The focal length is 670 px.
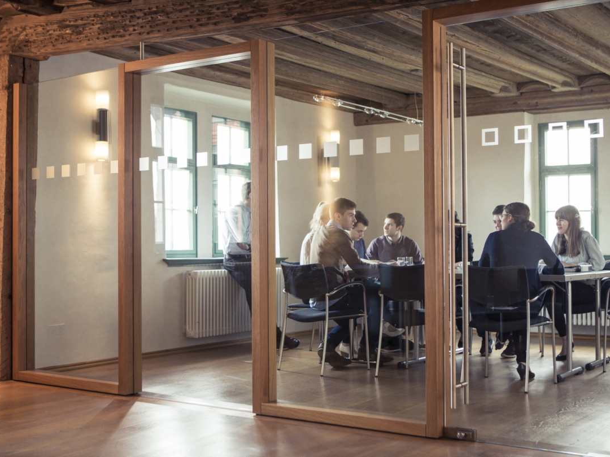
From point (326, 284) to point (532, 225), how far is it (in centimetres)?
129

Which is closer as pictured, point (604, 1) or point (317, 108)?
point (604, 1)

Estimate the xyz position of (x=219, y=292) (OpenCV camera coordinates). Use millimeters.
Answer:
(-568, 428, 4440)

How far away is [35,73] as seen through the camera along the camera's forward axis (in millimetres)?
5644

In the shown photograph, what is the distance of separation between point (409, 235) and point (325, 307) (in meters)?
0.70

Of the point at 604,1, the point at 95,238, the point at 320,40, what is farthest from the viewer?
the point at 95,238

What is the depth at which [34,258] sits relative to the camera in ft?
17.9

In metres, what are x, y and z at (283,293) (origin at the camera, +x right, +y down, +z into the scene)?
(-0.14, 0.42, 4.25)

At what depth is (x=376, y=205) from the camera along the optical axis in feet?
12.6

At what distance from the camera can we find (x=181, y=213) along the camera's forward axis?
4.56m

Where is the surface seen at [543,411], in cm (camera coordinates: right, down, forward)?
(122, 94, 342)

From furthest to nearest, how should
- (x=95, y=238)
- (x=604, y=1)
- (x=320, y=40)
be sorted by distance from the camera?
(x=95, y=238) > (x=320, y=40) > (x=604, y=1)

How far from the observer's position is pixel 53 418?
162 inches

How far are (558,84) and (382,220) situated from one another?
1.19 m

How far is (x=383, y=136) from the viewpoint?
383 cm

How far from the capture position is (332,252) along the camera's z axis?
4.04 meters

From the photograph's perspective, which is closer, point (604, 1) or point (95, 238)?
point (604, 1)

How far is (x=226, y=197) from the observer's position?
14.4ft

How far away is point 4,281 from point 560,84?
14.5 feet

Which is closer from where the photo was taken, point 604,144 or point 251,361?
point 604,144

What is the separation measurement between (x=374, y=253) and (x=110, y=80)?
2.47 m

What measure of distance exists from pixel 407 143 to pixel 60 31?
123 inches

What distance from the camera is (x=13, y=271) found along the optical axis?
5465 mm
